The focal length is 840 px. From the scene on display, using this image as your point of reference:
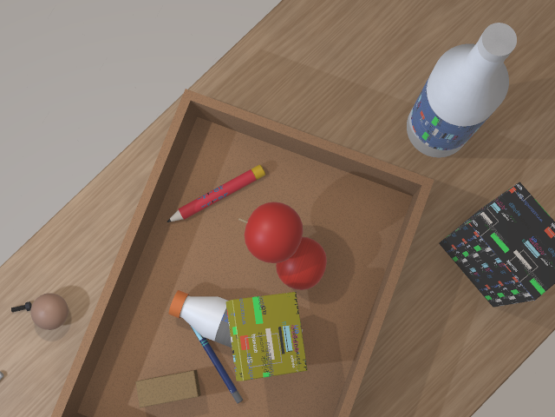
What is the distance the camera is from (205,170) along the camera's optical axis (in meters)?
1.017

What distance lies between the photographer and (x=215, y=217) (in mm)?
1008

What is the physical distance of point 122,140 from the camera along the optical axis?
1.983 metres

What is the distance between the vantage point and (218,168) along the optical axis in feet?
3.336

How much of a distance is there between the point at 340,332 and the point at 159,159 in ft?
0.955

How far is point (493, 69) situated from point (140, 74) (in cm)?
136.4

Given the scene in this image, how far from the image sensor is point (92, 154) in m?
1.978

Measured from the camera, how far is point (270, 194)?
101.1cm

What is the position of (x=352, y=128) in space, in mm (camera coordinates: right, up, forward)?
(92, 98, 1026)

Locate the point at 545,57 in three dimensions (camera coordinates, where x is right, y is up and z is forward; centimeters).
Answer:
(33.0, 18.5, 103.6)

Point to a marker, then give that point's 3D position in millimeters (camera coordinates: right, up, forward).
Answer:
[218,194], at (-70, 17, 997)

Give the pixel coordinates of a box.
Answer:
(512,248)

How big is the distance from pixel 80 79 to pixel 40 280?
43.20 inches

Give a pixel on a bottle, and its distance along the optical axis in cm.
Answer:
(461,93), 81.1 cm

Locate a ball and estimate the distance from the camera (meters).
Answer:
(49, 311), 0.953 meters

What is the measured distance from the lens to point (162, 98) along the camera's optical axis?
6.553 feet

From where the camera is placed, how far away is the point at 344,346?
98.2 centimetres

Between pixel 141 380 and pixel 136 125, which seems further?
pixel 136 125

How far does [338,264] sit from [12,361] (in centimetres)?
40.3

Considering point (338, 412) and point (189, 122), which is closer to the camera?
point (338, 412)

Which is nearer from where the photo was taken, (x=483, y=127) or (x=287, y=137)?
(x=287, y=137)
